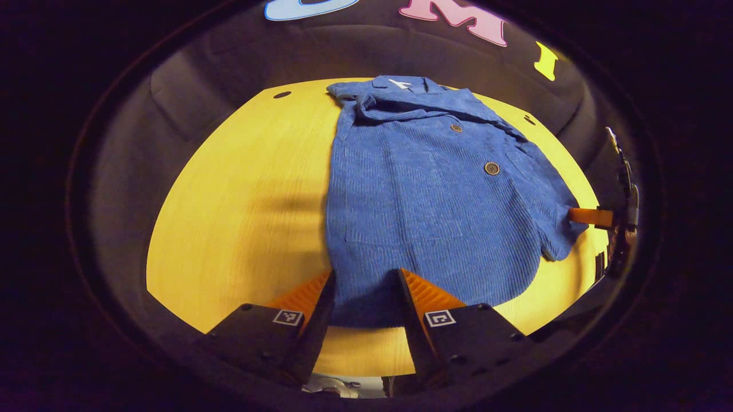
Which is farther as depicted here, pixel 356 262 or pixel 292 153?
pixel 292 153

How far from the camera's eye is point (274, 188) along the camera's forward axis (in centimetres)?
18.1

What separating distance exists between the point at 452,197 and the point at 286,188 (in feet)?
0.570

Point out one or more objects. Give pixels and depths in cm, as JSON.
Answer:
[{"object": "yellow wooden table", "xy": [241, 200], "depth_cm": 17.4}, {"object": "blue buttoned garment", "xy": [424, 195], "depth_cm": 17.3}]

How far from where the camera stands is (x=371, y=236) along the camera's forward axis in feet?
0.495

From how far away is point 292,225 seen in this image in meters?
0.159

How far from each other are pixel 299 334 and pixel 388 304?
0.272 ft

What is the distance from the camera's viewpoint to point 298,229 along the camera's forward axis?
0.514ft

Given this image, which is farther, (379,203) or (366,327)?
(379,203)

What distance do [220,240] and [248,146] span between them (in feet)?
0.567

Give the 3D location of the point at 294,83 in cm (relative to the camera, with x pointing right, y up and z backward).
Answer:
(-21.8, 43.9, -39.3)

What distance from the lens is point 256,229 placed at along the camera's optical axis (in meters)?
0.156

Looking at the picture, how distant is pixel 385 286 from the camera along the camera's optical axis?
0.128 metres

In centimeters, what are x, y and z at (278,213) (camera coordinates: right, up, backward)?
(-8.6, -0.3, -16.5)

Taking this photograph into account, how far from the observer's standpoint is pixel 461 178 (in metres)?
0.187

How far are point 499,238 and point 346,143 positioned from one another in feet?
0.699

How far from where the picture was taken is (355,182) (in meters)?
0.178

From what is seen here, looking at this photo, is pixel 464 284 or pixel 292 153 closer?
pixel 464 284
